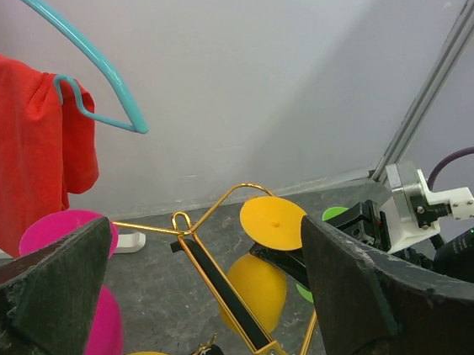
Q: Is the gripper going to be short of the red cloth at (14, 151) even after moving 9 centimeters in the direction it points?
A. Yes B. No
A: A.
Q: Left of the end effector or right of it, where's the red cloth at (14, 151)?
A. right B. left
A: B.
